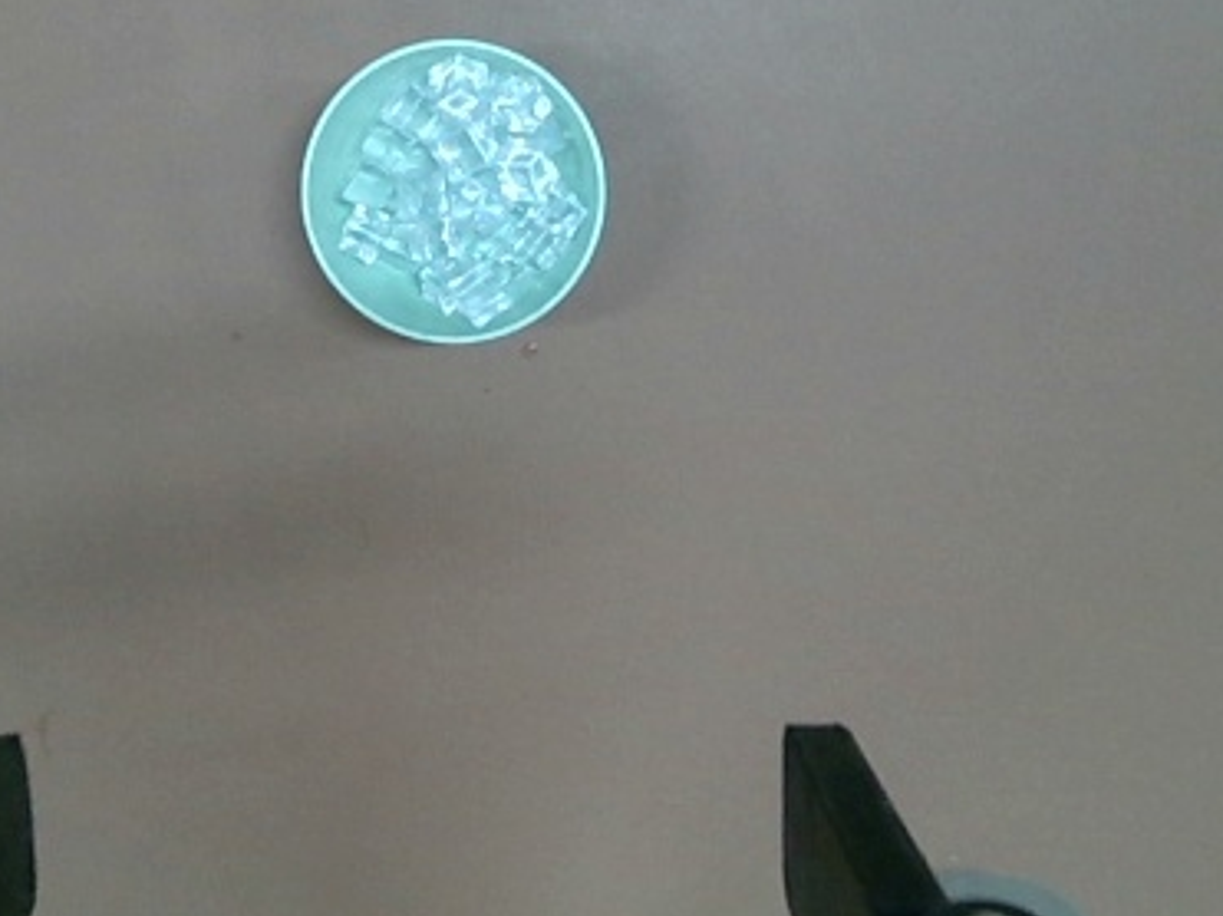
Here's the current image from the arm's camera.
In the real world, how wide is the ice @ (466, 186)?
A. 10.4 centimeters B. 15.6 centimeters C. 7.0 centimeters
A. 10.4 centimeters
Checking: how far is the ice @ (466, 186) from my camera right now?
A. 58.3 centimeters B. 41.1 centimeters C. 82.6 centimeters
A. 58.3 centimeters
